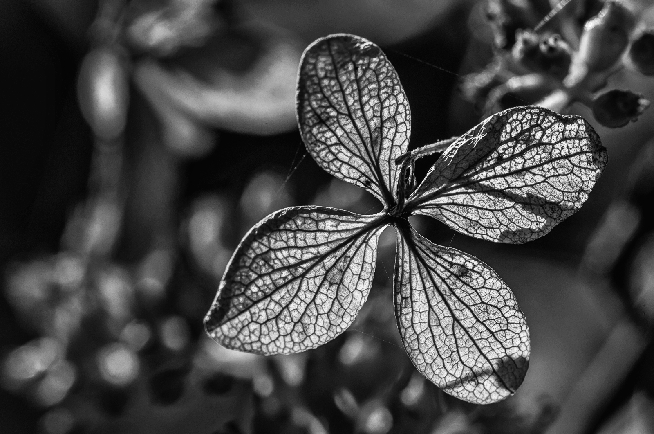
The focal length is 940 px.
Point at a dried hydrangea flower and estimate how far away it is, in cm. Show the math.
Pixel: (430, 280)
Endpoints: (204, 319), (597, 142)
Span in pixels = √((597 − 204)² + (319 − 142)²) = 431 px
True span ≈ 3.4 cm
Depth = focal length × true span / span in pixels = 940 × 3.4 / 431 = 7.4 cm
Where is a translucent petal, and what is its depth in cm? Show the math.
Pixel: (513, 175)
Endpoints: (407, 210), (601, 143)
Span in pixels = √((601 − 407)² + (210 − 143)²) = 205 px
True span ≈ 1.6 cm
Depth = focal length × true span / span in pixels = 940 × 1.6 / 205 = 7.3 cm
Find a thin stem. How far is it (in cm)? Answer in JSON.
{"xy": [425, 150], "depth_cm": 7.5}
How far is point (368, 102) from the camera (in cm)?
7.5
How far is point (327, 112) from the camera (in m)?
0.07
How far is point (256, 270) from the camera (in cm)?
7.2
